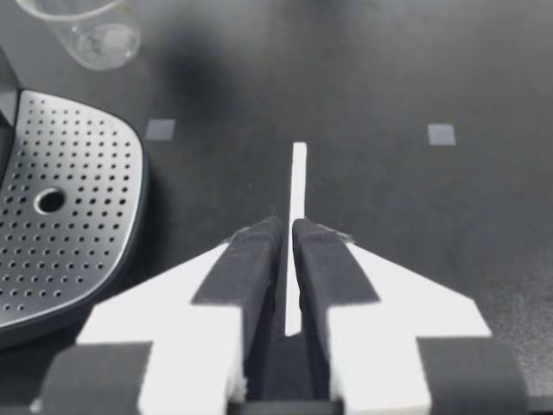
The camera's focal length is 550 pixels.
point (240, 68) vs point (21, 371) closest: point (21, 371)
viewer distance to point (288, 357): 33.4 cm
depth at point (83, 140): 37.8 cm
